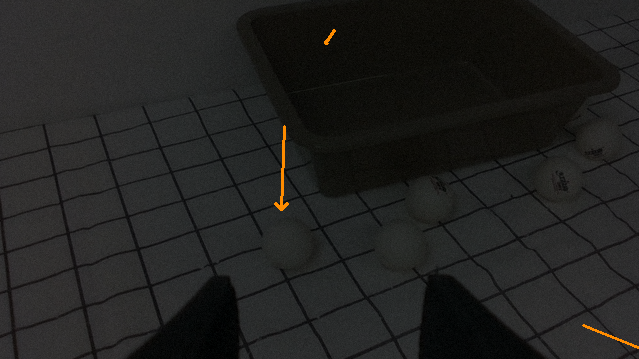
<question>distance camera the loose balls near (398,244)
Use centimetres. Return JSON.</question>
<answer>{"answer_cm": 43.6}</answer>
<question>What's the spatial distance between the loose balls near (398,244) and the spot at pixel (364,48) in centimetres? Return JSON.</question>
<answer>{"answer_cm": 27.6}</answer>
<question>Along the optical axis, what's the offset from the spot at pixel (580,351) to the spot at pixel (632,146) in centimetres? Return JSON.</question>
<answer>{"answer_cm": 17.2}</answer>
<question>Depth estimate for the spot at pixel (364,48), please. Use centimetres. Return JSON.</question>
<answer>{"answer_cm": 63.2}</answer>
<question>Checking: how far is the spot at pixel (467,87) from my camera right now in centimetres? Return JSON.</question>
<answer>{"answer_cm": 64.6}</answer>
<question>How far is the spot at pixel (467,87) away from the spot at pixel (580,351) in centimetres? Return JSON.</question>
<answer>{"answer_cm": 32.9}</answer>
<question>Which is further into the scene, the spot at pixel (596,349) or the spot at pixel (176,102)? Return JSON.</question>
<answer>{"answer": "spot at pixel (176,102)"}</answer>
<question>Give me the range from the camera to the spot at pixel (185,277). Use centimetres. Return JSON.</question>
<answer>{"answer_cm": 44.4}</answer>
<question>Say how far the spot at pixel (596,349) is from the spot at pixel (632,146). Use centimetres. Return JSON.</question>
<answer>{"answer_cm": 25.8}</answer>
